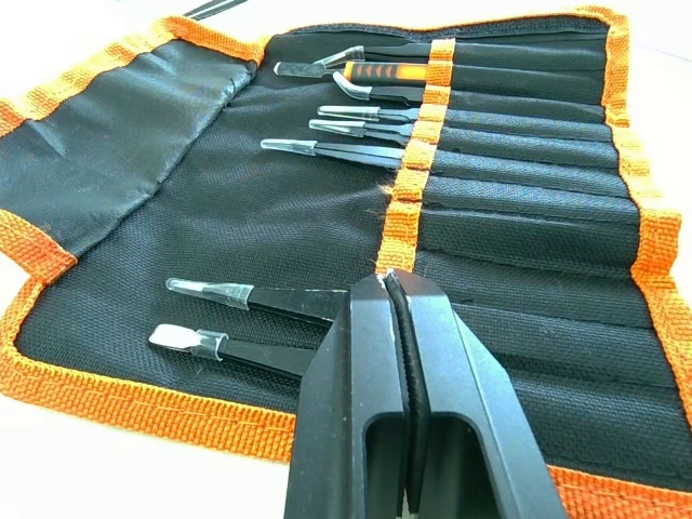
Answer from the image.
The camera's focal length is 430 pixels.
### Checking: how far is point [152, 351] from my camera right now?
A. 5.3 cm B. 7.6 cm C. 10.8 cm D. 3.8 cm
C.

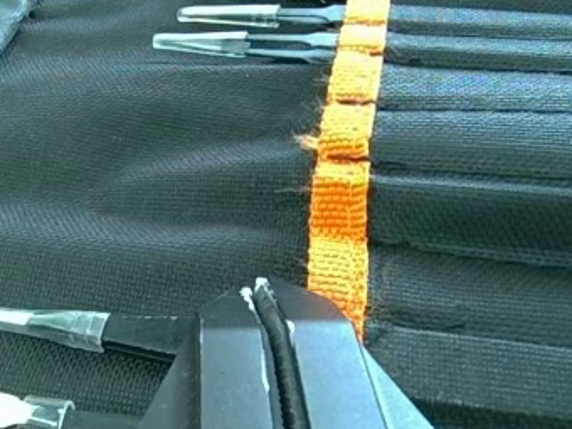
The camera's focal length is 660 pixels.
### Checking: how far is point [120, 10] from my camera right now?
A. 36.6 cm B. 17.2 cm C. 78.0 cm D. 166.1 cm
B.

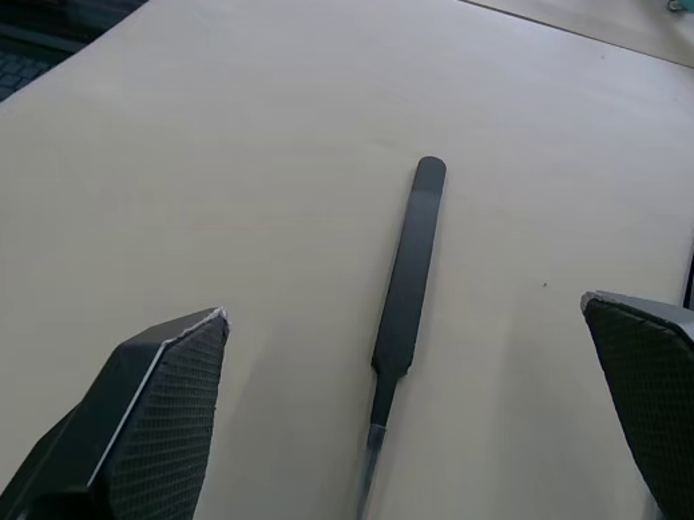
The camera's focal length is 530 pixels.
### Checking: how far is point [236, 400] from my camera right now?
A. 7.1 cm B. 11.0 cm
B.

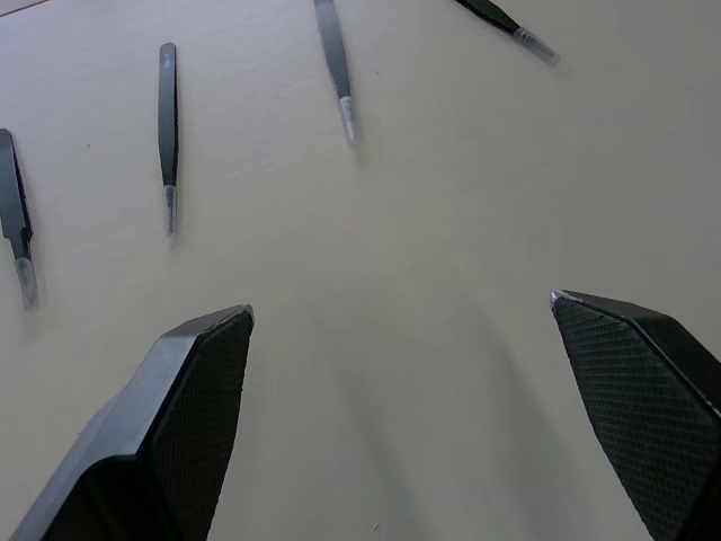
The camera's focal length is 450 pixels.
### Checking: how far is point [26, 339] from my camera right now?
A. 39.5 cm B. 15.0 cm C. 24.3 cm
B.

